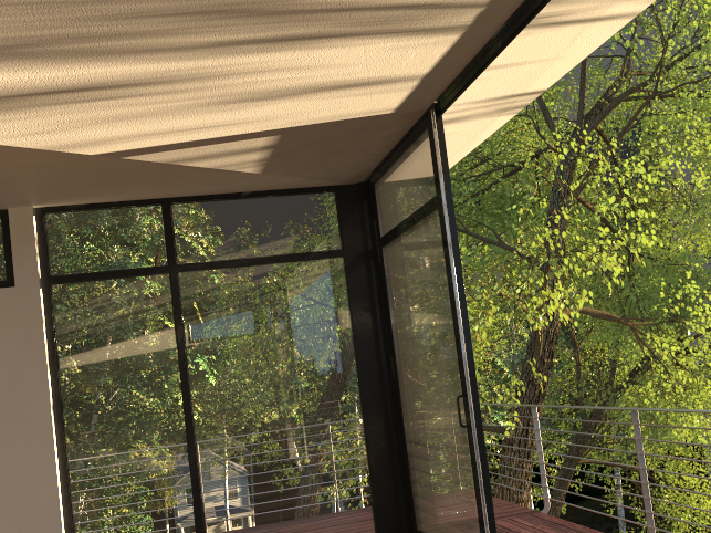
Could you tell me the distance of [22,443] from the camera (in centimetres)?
625

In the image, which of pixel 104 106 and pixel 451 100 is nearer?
pixel 104 106

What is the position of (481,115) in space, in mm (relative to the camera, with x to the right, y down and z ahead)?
(745, -892, 5731)

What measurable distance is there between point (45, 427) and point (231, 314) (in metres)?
1.33

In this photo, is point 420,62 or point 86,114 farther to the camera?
point 420,62

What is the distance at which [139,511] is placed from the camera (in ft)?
21.1

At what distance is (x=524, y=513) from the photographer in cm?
697

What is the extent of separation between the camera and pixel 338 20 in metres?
3.34

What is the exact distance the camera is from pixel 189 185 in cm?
597

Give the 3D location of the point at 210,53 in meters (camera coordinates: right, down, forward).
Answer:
(-0.48, -0.71, 3.36)

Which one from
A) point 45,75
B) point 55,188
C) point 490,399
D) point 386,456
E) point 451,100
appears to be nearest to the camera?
point 45,75

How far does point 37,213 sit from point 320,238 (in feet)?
5.96

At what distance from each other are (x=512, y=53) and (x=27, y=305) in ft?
11.7

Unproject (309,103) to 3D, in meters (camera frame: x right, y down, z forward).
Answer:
(-0.20, -0.72, 4.36)

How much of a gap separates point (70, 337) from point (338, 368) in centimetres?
173

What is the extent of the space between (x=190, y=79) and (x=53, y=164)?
118 cm

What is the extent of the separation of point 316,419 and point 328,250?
3.81 ft

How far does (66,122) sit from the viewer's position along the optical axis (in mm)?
3724

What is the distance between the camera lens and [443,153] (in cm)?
516

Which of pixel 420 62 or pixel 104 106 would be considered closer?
pixel 104 106

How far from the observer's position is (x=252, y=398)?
6626 mm

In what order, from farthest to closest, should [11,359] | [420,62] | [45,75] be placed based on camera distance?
[11,359] → [420,62] → [45,75]

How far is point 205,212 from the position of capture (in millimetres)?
6726
